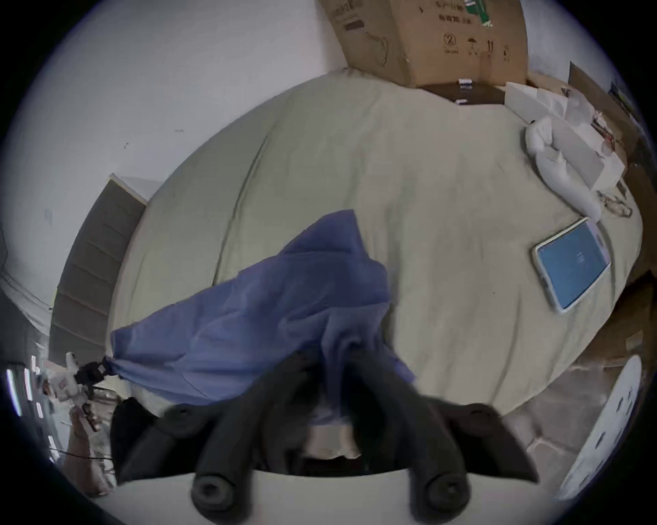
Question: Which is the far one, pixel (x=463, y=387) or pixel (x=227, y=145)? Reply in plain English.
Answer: I'd go with pixel (x=227, y=145).

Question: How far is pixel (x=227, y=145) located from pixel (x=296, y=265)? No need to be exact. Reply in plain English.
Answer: ~24 inches

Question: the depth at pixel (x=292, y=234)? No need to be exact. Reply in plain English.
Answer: The camera is 9 inches from pixel (x=292, y=234).

